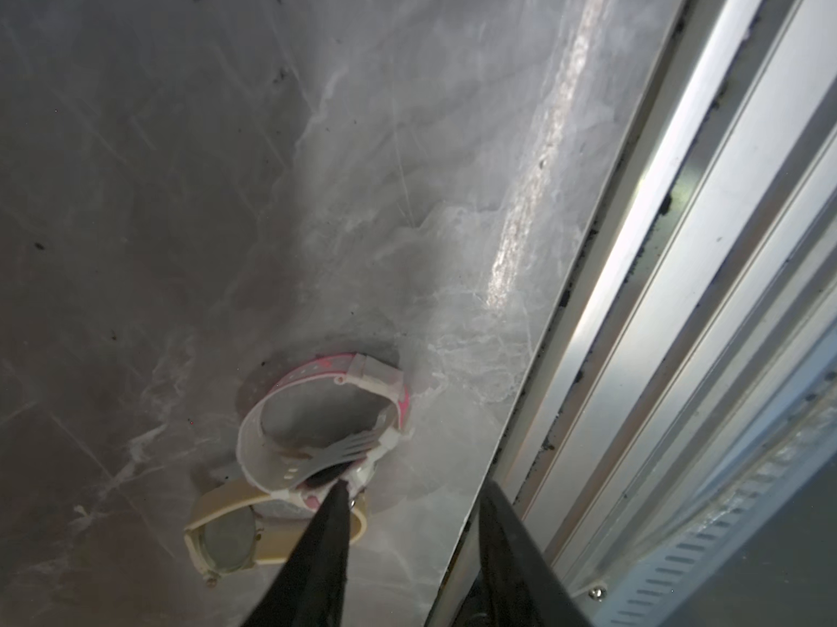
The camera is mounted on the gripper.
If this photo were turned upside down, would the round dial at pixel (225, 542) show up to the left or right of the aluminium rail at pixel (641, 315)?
right
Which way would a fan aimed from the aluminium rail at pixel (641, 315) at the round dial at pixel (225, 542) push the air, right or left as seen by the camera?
left
